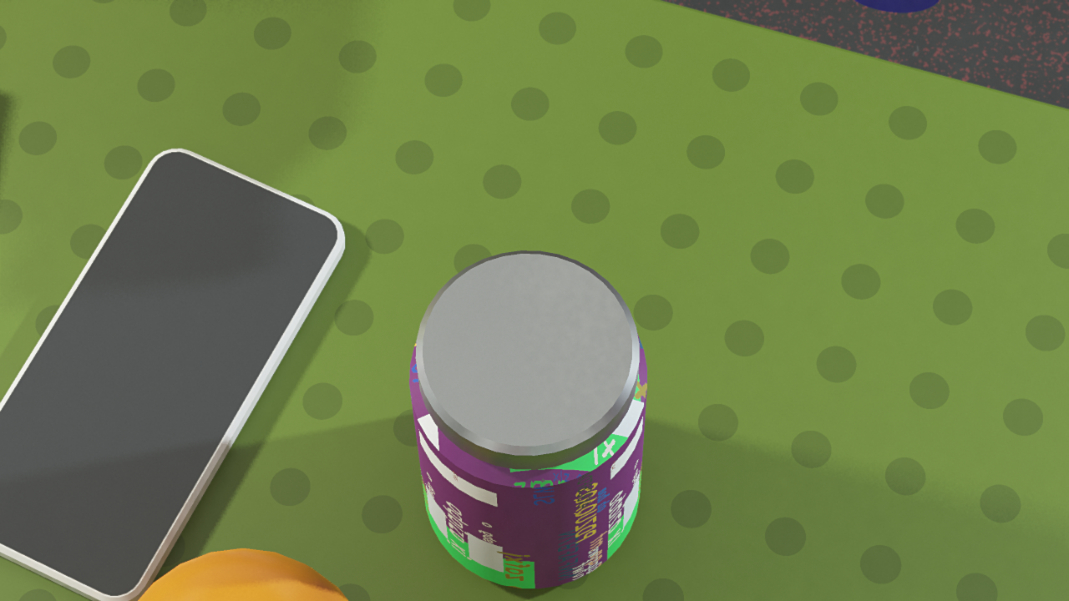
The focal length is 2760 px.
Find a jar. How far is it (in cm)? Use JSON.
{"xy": [529, 417], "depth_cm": 76.9}
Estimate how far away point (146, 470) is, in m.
0.88
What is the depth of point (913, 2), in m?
0.81
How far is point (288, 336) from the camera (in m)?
0.90
